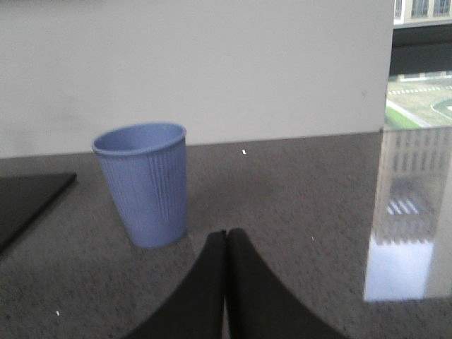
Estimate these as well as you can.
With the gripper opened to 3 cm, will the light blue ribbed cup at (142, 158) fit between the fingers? No.
